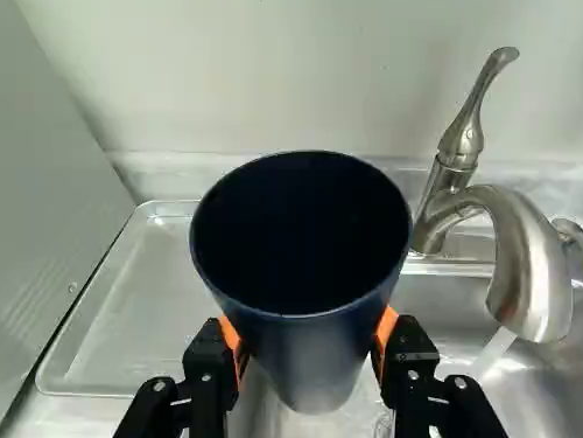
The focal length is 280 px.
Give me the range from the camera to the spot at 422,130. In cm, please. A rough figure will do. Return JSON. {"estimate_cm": 42}
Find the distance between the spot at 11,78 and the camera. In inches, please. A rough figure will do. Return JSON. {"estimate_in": 12}
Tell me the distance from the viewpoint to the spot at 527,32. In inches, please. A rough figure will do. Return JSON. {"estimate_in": 13}
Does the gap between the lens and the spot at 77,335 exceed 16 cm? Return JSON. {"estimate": true}
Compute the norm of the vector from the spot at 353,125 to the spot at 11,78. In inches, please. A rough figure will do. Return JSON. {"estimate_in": 16}
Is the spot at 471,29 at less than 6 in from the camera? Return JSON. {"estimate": false}
